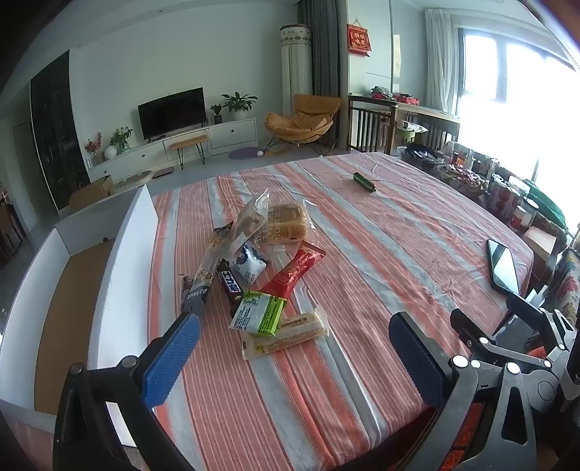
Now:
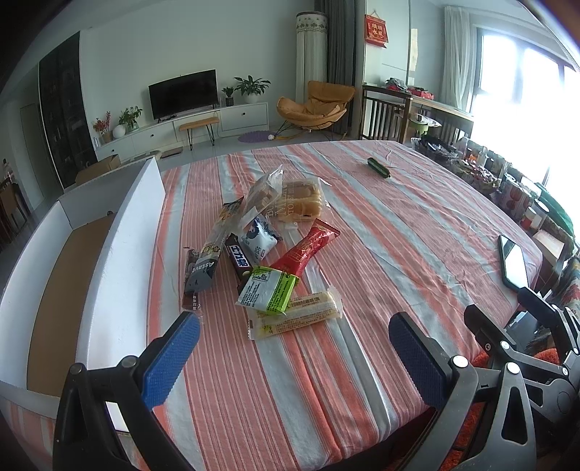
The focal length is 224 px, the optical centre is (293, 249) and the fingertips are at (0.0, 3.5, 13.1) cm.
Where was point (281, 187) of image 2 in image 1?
[267, 212]
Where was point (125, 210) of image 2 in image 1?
[122, 239]
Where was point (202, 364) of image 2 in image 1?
[202, 384]
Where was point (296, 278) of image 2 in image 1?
[284, 300]
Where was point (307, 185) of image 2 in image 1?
[293, 208]
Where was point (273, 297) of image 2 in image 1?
[263, 320]
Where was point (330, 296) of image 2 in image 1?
[317, 315]
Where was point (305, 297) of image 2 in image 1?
[293, 318]
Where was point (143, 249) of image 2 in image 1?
[140, 275]
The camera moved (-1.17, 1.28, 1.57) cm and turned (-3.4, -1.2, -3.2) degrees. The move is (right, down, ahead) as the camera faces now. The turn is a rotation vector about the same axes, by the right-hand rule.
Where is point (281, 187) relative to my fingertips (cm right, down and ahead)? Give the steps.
Same point in image 1: (267, 212)
Lens distortion: too large to triangulate
Estimated depth ≈ 32.2 cm
Right of the camera ≈ -1.8 cm
Down from the camera ≈ -9.1 cm
From the fingertips = (right, down, depth) - fingertips = (-1.8, -9.1, 32.2) - (0.0, 3.5, 13.1) = (-1.8, -12.6, 19.1) cm
If I closed now, would that point be between the fingertips? no
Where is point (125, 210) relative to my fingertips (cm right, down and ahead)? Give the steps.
Same point in image 1: (122, 239)
Lens distortion: too large to triangulate
Estimated depth ≈ 22.6 cm
Right of the camera ≈ -21.7 cm
Down from the camera ≈ -5.0 cm
From the fingertips = (right, down, depth) - fingertips = (-21.7, -5.0, 22.6) - (0.0, 3.5, 13.1) = (-21.7, -8.5, 9.5) cm
If I closed now, would that point be between the fingertips? no
